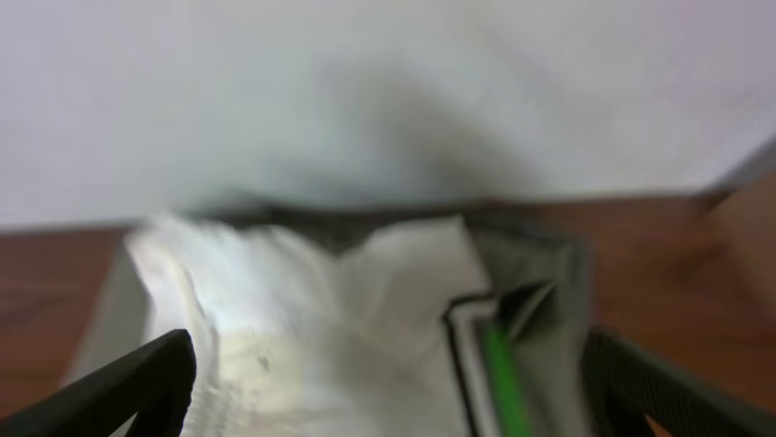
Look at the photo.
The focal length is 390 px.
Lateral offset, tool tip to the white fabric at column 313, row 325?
left: 1.5 in
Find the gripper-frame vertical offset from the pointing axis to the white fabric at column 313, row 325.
down: 2.5 in
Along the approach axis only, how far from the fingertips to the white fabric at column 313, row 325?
3.5 in
